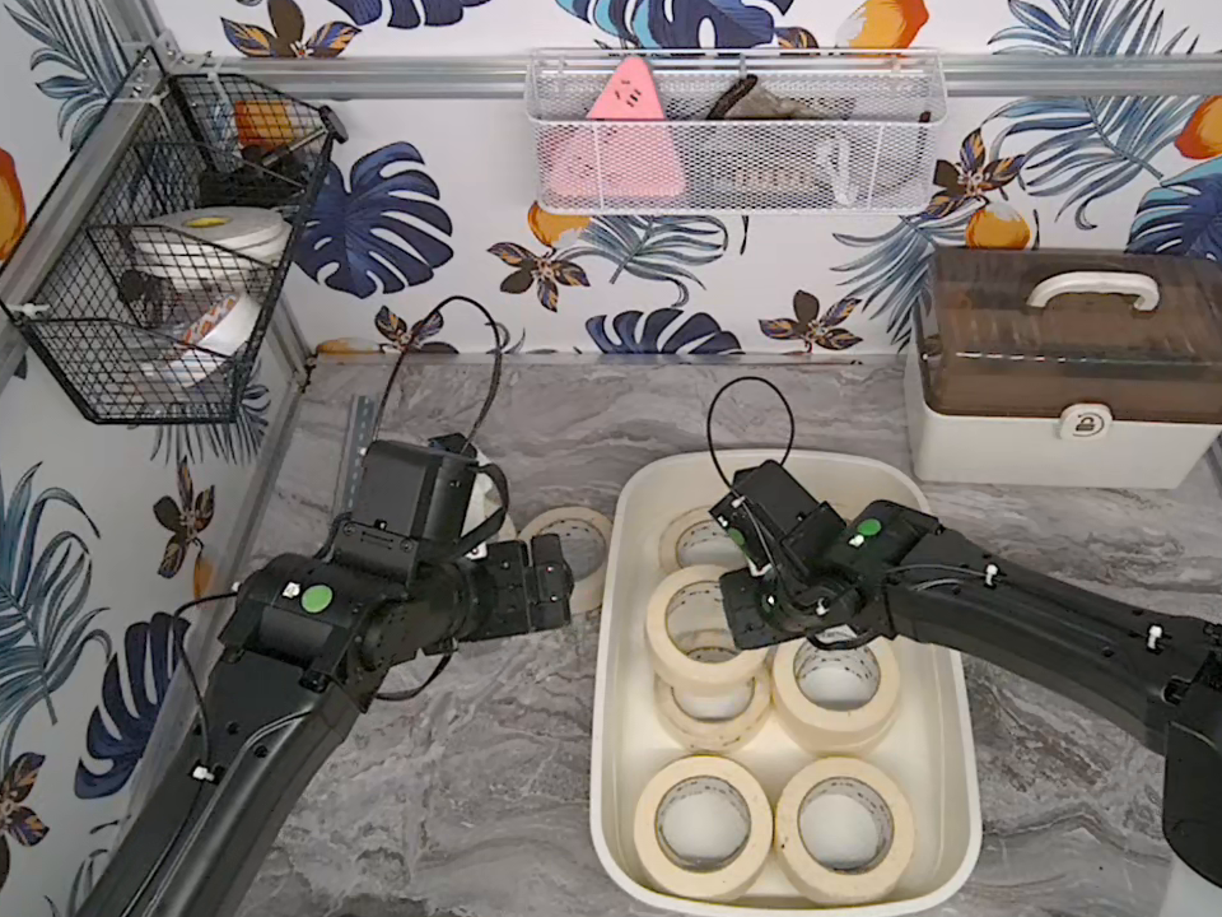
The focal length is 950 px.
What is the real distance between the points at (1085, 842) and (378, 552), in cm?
68.4
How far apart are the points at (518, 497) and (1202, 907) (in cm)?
77.4
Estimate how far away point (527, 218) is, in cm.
110.3
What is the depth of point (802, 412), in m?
1.18
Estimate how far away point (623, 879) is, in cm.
75.1
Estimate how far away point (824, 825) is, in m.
0.84
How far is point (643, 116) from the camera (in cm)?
91.5
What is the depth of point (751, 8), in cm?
91.2
